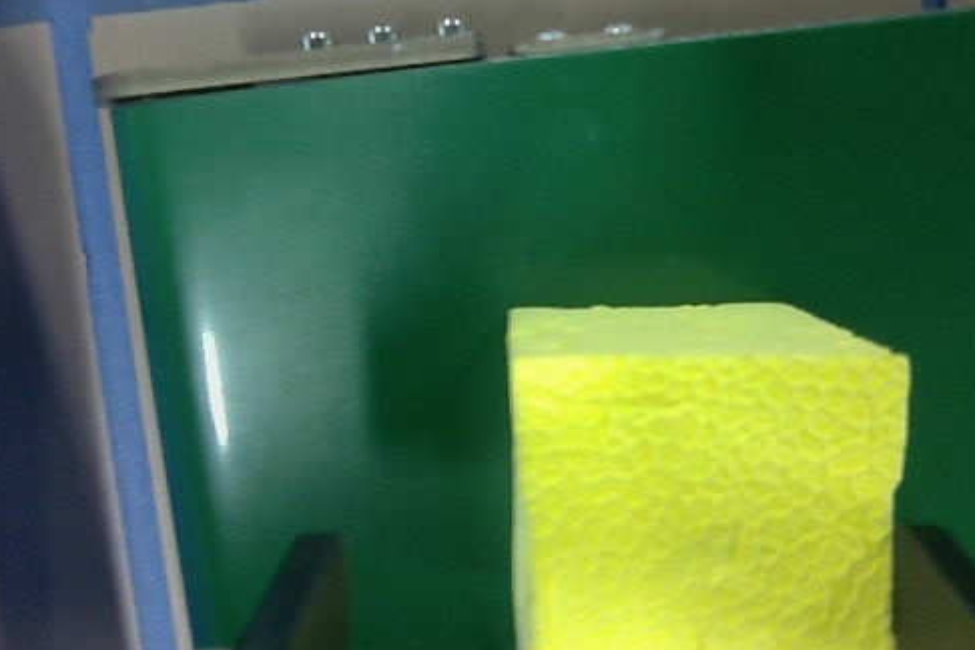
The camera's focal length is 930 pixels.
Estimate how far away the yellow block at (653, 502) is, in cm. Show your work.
Real span: about 5.9 cm
Edges: (512, 502), (895, 502)
Span in the image = 895 - 512 = 383 px
Distance = focal length * real span / span in the image = 930 * 5.9 / 383 = 14.3 cm
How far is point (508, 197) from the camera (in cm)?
19.3
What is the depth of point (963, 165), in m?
0.200
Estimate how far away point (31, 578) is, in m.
0.263
